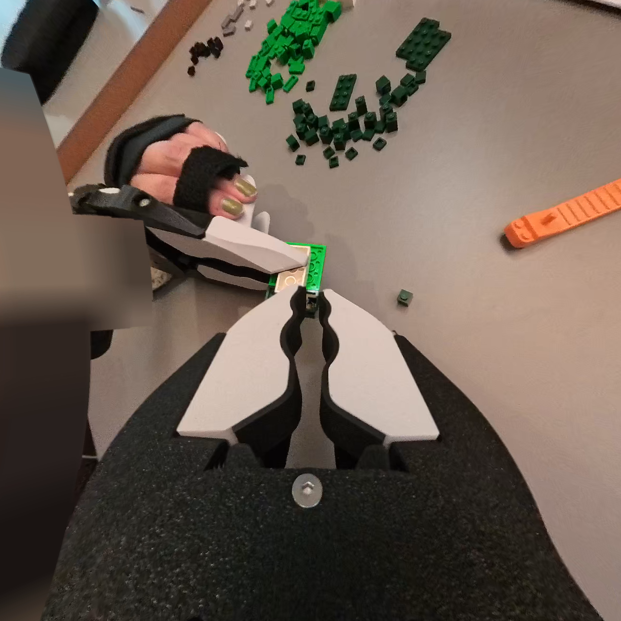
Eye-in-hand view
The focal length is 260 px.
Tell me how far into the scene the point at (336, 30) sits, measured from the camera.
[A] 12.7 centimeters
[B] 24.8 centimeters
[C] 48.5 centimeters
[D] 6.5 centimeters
B
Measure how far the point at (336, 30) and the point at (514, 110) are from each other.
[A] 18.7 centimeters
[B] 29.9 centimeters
A
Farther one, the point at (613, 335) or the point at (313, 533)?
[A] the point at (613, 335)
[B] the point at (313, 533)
A
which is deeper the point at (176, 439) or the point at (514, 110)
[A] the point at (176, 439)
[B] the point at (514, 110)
B
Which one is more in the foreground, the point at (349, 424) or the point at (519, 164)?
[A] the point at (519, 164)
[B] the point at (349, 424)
B
